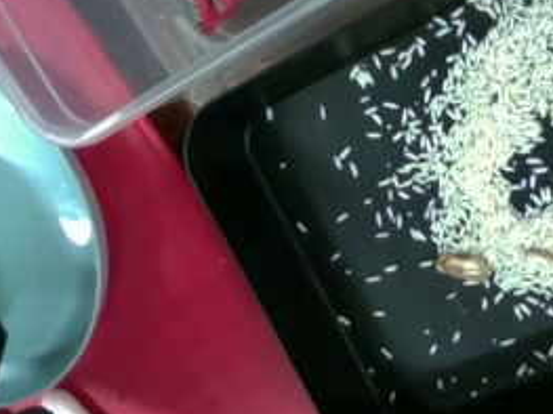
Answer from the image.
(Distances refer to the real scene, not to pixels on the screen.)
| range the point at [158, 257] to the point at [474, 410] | 17.2cm |
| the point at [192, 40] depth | 31.6cm |
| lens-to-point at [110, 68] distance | 31.2cm |
